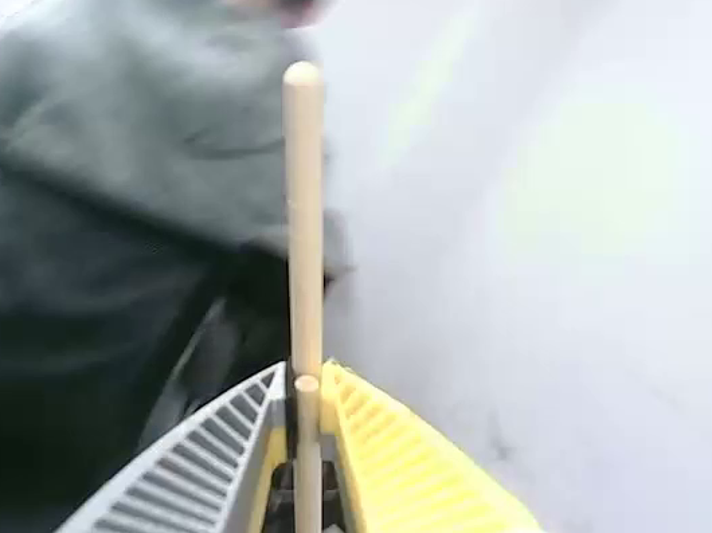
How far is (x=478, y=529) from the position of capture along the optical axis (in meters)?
0.09

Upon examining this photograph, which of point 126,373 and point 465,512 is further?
point 126,373

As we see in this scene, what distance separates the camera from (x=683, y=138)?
81.6 centimetres

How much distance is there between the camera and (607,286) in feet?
2.84

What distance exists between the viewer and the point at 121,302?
681 mm

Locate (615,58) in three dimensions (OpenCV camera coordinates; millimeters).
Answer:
(397, -319, 958)

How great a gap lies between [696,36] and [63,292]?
861mm

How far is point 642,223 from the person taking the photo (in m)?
0.84

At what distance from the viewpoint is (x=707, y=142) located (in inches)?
30.77

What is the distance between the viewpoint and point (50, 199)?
64.9 cm

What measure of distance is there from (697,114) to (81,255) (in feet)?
2.54

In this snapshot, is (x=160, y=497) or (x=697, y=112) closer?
(x=160, y=497)

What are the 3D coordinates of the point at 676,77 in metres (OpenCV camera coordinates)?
(0.433, -0.256, 0.850)

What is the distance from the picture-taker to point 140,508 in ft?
0.28

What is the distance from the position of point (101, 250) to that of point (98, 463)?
0.859 feet

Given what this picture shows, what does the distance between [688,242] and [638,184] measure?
4.90 inches

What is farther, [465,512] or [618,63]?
[618,63]
